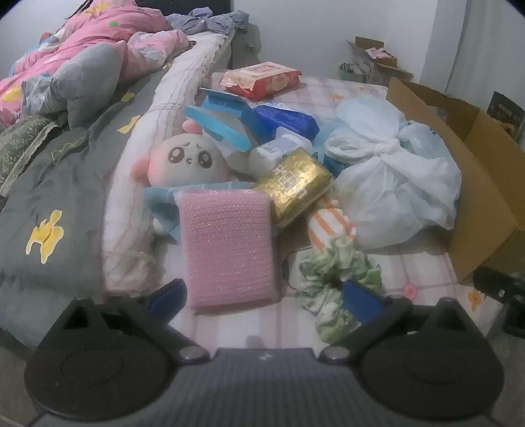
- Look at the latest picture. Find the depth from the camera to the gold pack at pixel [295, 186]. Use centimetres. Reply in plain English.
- The camera is 24.3 centimeters from the gold pack at pixel [295, 186].
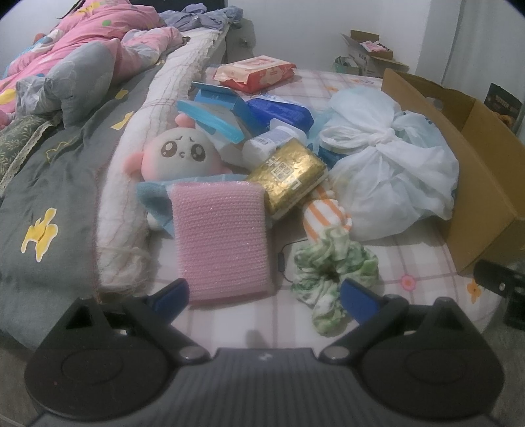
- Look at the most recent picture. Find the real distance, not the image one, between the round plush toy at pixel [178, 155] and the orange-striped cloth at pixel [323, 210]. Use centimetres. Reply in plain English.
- 16.6 centimeters
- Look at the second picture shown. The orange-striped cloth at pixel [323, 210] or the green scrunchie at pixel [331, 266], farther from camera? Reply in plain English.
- The orange-striped cloth, I'd say.
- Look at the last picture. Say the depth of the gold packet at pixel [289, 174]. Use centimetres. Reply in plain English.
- It's 24.0 centimeters away.
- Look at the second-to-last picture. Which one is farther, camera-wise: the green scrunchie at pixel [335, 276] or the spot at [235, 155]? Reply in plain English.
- the spot at [235, 155]
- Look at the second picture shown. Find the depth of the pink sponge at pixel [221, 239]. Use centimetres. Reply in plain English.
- The camera is 20.9 centimeters from the pink sponge at pixel [221, 239].
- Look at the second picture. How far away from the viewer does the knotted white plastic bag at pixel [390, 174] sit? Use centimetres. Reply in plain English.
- Roughly 23.3 centimeters.
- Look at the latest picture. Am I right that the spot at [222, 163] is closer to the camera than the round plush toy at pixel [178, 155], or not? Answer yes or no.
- no
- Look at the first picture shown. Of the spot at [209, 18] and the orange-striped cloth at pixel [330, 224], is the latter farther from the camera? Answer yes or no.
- no
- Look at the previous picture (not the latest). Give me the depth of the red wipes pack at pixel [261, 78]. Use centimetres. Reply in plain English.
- Estimated at 48.3 centimeters.
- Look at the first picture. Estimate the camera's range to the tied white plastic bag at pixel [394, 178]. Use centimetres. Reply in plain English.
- The tied white plastic bag at pixel [394, 178] sits about 23.6 centimeters away.
